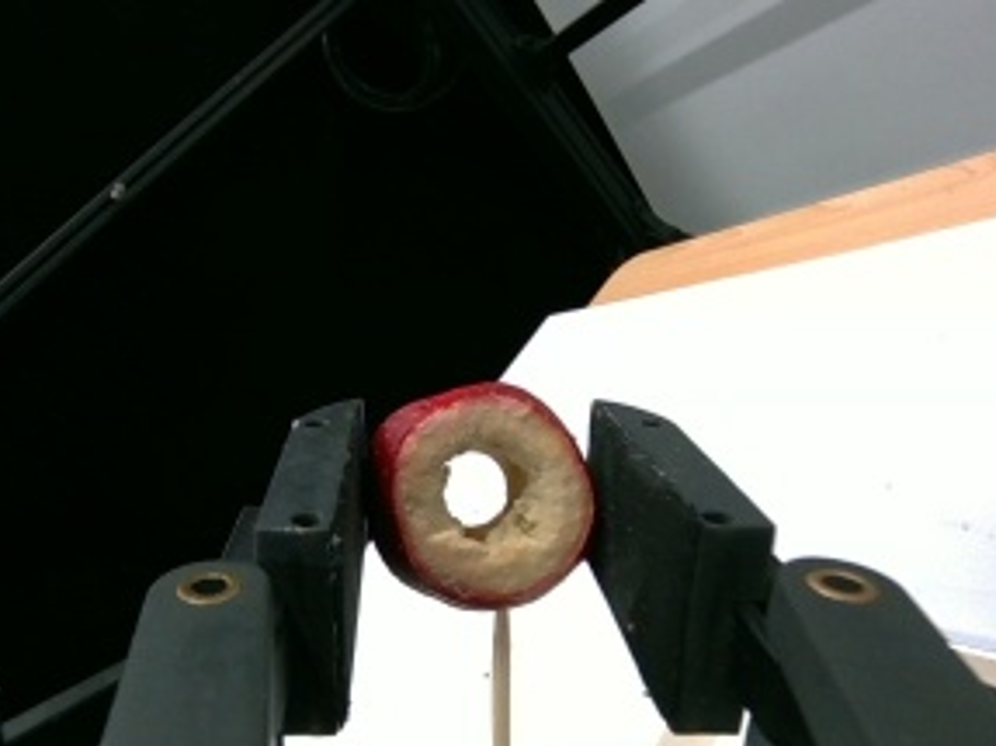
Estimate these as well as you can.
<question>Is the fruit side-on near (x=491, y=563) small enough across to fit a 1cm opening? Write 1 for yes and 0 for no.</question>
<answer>0</answer>
